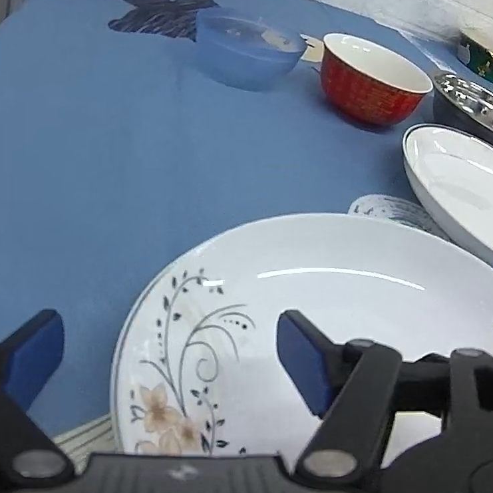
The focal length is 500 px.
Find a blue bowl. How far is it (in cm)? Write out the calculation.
Pixel: (239, 52)
Opposite edges: (196, 37), (293, 68)
Span in the image = sqrt((293 - 196)**2 + (68 - 37)**2) = 102 px
True span ~ 8.5 cm
Depth = focal length * true span / span in the image = 500 * 8.5 / 102 = 41.7 cm
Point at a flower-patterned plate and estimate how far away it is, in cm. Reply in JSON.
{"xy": [199, 379], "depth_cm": 15.4}
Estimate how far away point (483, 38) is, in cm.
76.8
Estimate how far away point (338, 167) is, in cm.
34.7
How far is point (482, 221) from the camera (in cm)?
33.2
